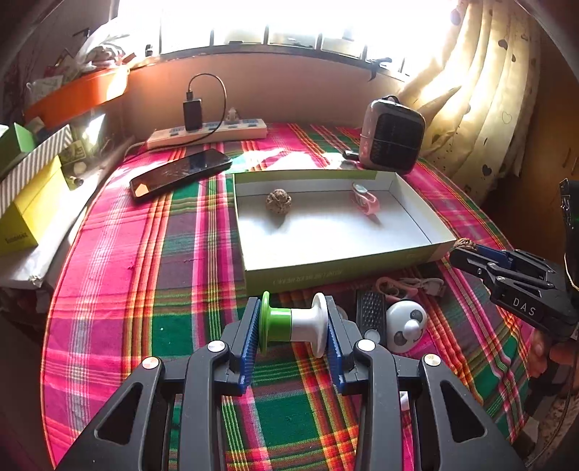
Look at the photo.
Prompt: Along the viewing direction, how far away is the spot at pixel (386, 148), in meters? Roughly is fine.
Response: Approx. 0.34 m

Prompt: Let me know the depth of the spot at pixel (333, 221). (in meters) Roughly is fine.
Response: Approx. 0.26 m

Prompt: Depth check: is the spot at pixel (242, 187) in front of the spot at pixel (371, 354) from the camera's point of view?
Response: No

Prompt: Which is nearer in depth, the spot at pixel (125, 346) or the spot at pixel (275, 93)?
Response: The spot at pixel (125, 346)

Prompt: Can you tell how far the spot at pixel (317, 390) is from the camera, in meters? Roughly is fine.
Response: Approx. 0.14 m

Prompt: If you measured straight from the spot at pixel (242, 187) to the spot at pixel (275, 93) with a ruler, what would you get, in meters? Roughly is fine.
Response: Approx. 0.40 m

